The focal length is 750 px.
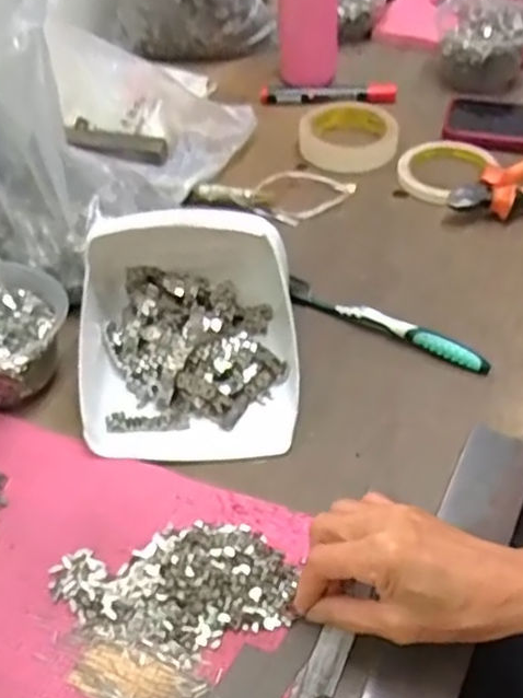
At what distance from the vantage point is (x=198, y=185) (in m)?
0.76

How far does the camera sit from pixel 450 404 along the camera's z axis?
552 millimetres

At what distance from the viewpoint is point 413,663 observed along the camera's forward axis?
39.1 centimetres

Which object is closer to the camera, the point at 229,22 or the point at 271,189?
the point at 271,189

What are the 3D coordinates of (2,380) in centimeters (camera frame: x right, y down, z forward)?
(-17.6, 2.7, 54.0)

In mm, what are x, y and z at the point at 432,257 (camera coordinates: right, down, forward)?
(151, -72, 687)

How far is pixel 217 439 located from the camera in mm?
531

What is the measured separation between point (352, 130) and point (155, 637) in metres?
0.59

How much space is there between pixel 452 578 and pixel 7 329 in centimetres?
36.0

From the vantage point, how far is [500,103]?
892 millimetres

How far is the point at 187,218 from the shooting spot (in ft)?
1.86

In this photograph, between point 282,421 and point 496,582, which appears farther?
point 282,421

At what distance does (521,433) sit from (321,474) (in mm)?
148

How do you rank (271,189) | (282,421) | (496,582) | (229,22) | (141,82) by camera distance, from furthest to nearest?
(229,22) → (141,82) → (271,189) → (282,421) → (496,582)

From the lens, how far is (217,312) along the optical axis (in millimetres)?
591

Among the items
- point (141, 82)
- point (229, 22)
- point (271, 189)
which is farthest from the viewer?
point (229, 22)

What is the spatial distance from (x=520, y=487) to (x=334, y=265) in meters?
0.27

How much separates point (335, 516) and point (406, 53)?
0.76 metres

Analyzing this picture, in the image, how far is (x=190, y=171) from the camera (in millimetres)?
770

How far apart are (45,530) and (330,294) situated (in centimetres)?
30.3

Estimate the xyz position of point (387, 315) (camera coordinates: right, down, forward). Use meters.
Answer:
(0.100, -0.021, 0.606)

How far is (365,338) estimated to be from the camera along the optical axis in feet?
2.00

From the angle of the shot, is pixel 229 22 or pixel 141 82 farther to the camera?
pixel 229 22
